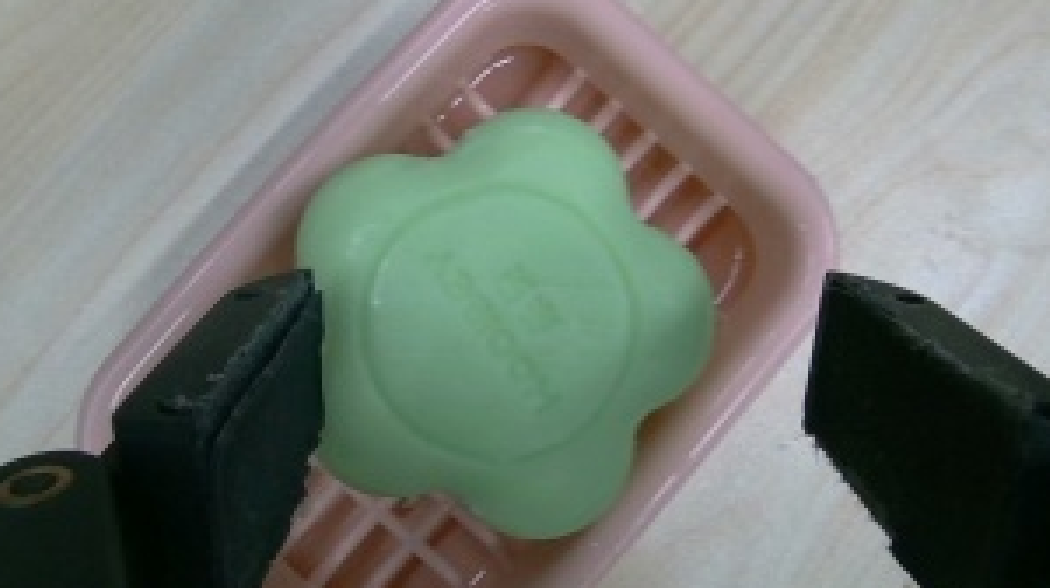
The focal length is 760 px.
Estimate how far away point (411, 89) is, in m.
0.13
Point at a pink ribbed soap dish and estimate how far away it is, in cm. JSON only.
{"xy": [771, 204], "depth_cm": 13.4}
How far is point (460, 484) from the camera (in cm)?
10.8
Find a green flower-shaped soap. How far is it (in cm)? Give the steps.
Location: (512, 320)
Edges: (490, 119), (534, 537)
Apparent size = sqrt((534 - 490)^2 + (537 - 119)^2) = 420 px
True size: about 6.2 cm
Distance = focal length * true size / apparent size = 760 * 6.2 / 420 = 11.2 cm
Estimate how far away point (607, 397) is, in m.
0.11
